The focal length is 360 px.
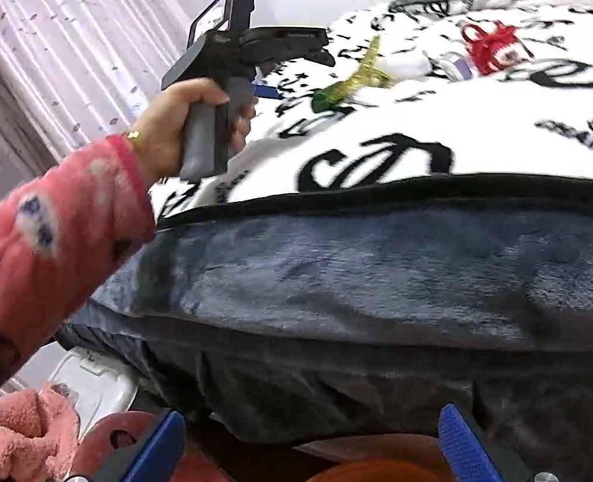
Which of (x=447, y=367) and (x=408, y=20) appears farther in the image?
(x=408, y=20)

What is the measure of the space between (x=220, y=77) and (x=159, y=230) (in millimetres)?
163

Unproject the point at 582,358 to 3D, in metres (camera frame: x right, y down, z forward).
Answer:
(0.119, 0.042, 0.110)

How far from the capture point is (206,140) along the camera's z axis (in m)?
0.28

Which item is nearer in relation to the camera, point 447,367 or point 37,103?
point 447,367

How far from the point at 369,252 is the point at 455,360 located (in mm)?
67

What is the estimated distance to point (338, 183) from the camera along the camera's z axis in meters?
0.22

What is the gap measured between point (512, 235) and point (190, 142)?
0.792 feet

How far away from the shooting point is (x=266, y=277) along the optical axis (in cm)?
21.8

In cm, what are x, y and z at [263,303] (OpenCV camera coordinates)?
(-2.0, 3.8, 21.8)

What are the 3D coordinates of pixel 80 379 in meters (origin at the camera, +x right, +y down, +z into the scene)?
(-0.469, 0.270, 0.633)

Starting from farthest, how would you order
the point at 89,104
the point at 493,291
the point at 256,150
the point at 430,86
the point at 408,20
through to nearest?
the point at 89,104
the point at 408,20
the point at 256,150
the point at 430,86
the point at 493,291

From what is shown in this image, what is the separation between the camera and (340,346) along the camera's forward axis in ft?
0.64

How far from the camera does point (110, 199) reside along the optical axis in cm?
24.0

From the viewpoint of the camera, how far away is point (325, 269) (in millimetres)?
190

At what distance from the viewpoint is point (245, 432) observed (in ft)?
1.09

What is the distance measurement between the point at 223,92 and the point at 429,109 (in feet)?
0.56

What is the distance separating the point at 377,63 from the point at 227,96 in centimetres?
20.3

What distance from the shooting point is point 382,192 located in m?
0.18

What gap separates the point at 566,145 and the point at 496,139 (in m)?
0.04

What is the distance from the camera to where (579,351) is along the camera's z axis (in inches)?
4.26

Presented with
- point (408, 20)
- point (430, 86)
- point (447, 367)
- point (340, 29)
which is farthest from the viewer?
point (340, 29)
